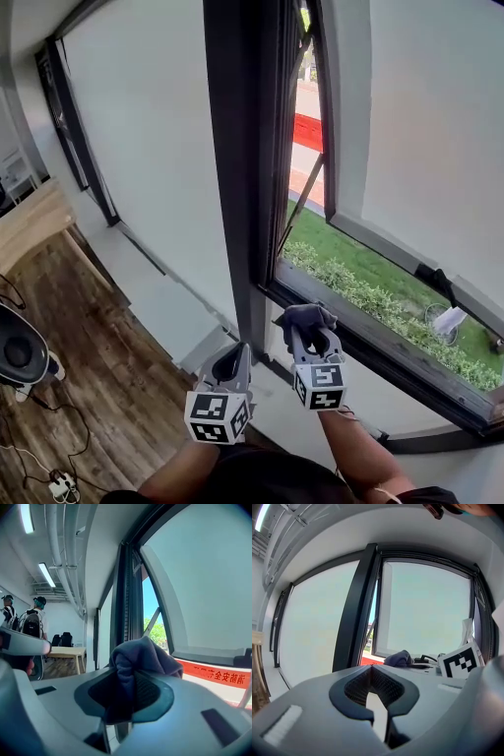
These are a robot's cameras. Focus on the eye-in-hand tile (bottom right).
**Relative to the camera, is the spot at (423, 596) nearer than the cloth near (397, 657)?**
no

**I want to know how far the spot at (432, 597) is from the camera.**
~46.4 cm

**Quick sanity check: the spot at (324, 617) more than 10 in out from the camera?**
yes

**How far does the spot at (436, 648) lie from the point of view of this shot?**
~51.6 cm

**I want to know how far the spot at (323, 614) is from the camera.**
~53.6 cm

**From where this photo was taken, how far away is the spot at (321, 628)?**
~53.0 cm

